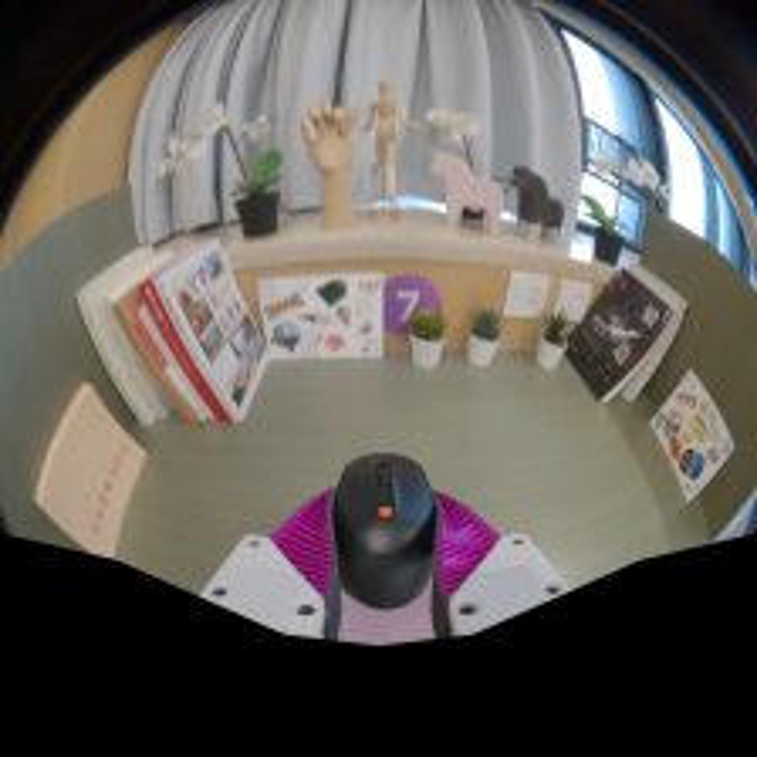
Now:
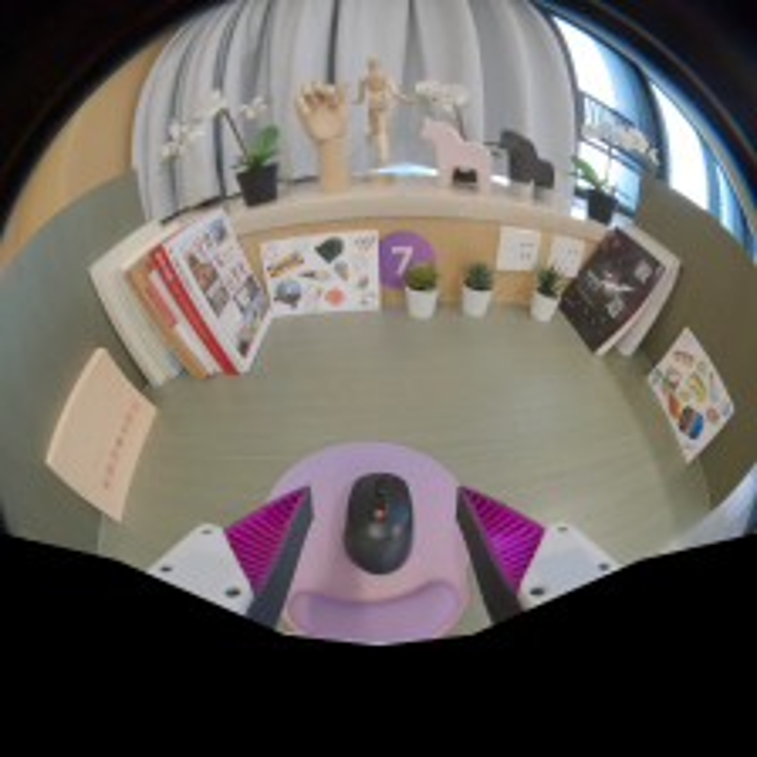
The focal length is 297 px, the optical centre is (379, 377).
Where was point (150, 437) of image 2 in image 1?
[140, 482]
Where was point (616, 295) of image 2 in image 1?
[623, 341]
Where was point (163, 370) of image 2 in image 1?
[153, 410]
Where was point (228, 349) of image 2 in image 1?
[221, 396]
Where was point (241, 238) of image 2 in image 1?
[238, 273]
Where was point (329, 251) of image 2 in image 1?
[331, 294]
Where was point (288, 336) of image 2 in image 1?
[286, 383]
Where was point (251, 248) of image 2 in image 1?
[248, 285]
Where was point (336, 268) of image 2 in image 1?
[338, 312]
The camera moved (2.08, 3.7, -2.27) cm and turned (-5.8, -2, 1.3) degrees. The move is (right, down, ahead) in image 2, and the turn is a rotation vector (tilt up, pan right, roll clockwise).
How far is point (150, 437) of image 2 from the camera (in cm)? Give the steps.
Match in image 1: (140, 482)
Lens distortion: too large to triangulate
Estimated depth: about 35.6 cm
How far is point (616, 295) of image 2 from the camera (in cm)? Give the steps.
Match in image 1: (623, 341)
Lens distortion: too large to triangulate
Estimated depth: about 41.0 cm
